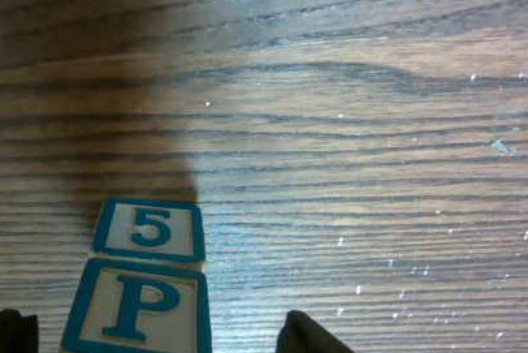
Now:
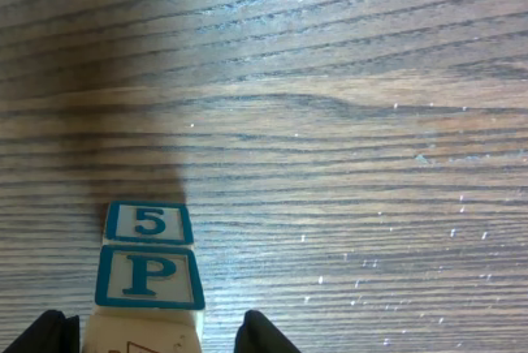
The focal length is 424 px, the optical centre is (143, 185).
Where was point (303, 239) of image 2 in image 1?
[341, 242]
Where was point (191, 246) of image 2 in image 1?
[202, 265]
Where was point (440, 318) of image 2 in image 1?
[498, 332]
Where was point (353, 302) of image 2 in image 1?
[395, 315]
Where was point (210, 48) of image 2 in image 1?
[232, 2]
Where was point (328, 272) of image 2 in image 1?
[368, 281]
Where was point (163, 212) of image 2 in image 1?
[169, 215]
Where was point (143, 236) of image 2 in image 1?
[141, 248]
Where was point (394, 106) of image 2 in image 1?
[471, 77]
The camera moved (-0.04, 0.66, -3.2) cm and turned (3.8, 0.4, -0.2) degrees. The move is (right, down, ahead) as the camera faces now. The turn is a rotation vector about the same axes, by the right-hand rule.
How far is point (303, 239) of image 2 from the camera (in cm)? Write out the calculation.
Match in image 1: (341, 242)
Lens distortion: small
With the camera's turn undone = (341, 242) rotated by (-3.8, -0.4, 0.2) degrees = (339, 271)
Parallax in x = 339 − 303 = 36 px
Pixels from centre = 339 − 143 = 196 px
Depth = (focal length × move right − pixels from centre × move ahead) / parallax = (424 × (-0.04) − 196 × (-3.2)) / 36 = (-16.96 − (-627.2)) / 36 = 610.24 / 36 = 17.0 cm
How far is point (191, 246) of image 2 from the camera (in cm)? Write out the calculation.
Match in image 1: (202, 265)
Lens distortion: small
With the camera's turn undone = (202, 265) rotated by (-3.8, -0.4, 0.2) degrees = (200, 295)
Parallax in y = 295 − 246 = 49 px
Pixels from centre = 295 − 185 = 110 px
Depth = (focal length × move down − pixels from centre × move ahead) / parallax = (424 × 0.66 − 110 × (-3.2)) / 49 = (279.84 − (-352)) / 49 = 631.84 / 49 = 12.9 cm
